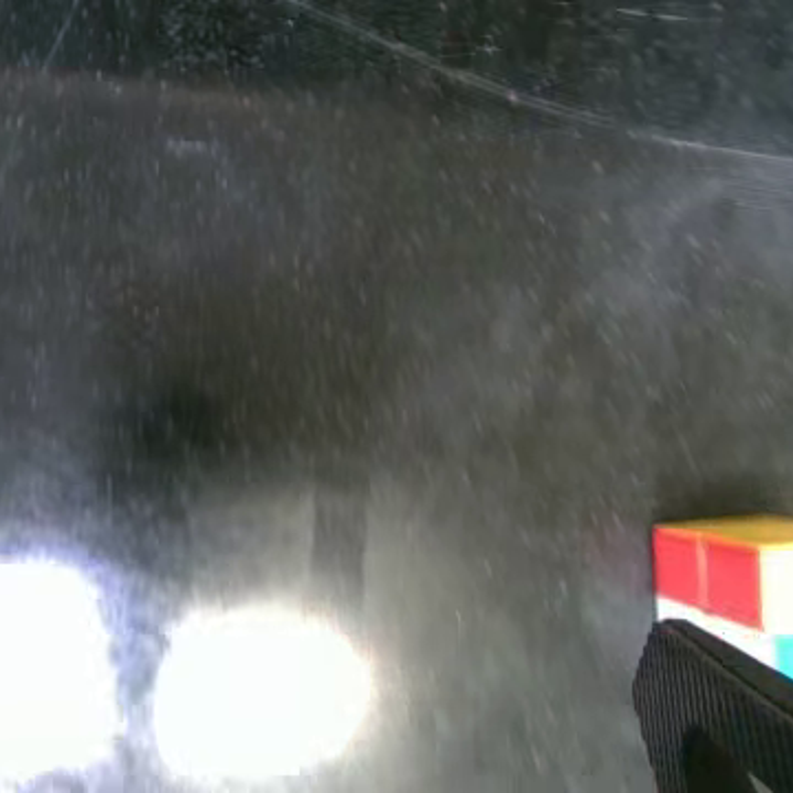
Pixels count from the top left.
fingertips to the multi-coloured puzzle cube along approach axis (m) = 0.09
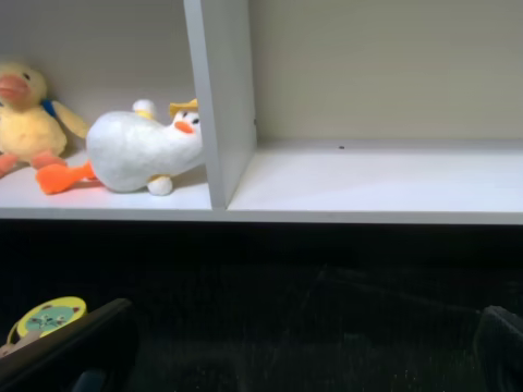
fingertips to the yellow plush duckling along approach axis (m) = 0.30
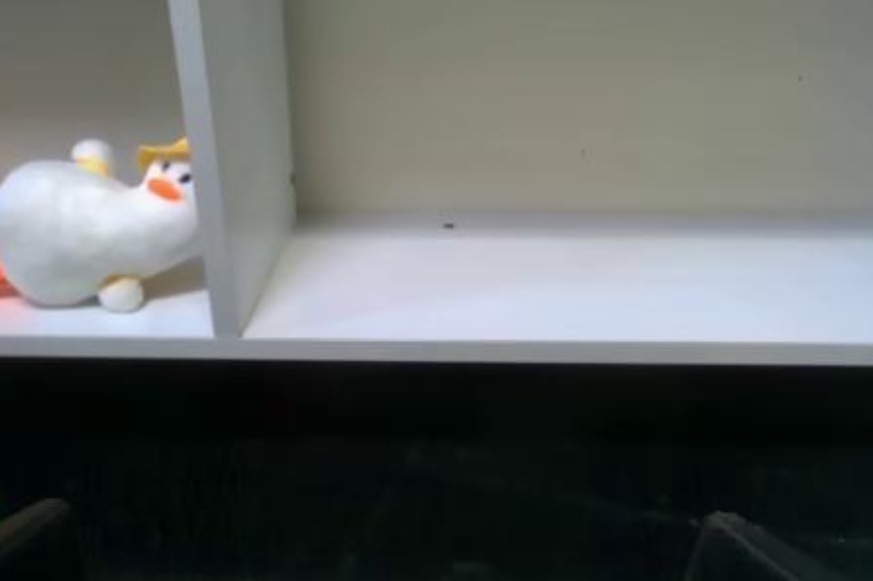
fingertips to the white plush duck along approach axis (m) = 0.23
